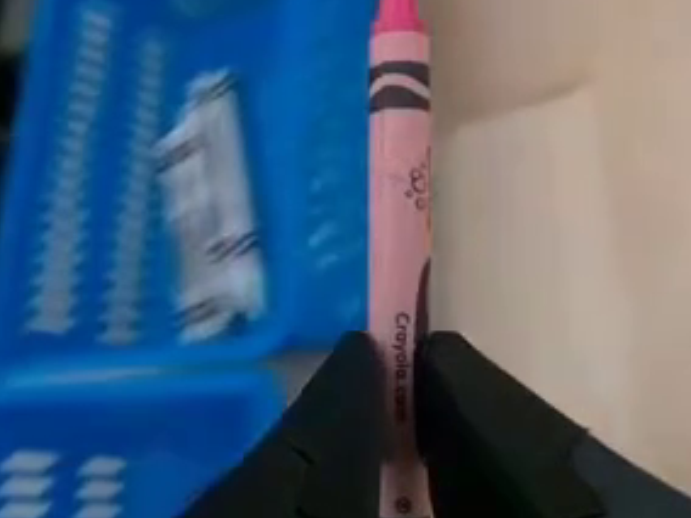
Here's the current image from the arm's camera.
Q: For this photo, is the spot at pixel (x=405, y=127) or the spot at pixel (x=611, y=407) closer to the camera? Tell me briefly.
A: the spot at pixel (x=405, y=127)
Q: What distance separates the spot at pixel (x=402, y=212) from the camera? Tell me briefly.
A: It's roughly 10.4 centimetres from the lens.
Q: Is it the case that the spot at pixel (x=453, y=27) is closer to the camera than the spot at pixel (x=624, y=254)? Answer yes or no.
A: No.
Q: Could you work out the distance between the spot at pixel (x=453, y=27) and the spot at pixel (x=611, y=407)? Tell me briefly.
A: The distance is about 11.8 centimetres.
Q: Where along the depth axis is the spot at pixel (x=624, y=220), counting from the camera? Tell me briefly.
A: About 18.8 centimetres.
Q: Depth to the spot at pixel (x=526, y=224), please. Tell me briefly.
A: Roughly 20.2 centimetres from the viewpoint.
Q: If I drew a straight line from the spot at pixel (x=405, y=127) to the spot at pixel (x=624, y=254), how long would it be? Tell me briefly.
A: Roughly 10.2 centimetres in a straight line.
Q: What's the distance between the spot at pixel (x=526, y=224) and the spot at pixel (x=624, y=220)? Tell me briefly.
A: My estimate is 2.4 centimetres.
